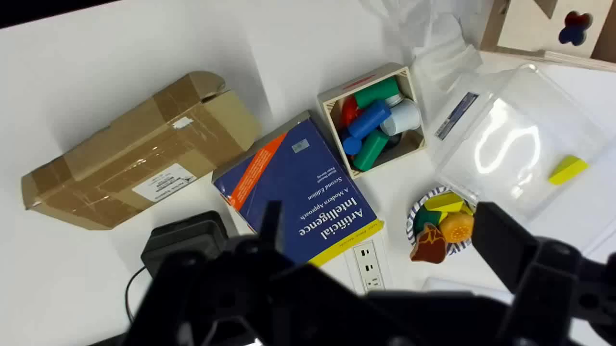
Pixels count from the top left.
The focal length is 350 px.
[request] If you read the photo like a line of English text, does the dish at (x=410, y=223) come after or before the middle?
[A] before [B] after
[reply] B
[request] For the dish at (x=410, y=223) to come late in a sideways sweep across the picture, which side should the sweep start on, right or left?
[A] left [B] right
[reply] A
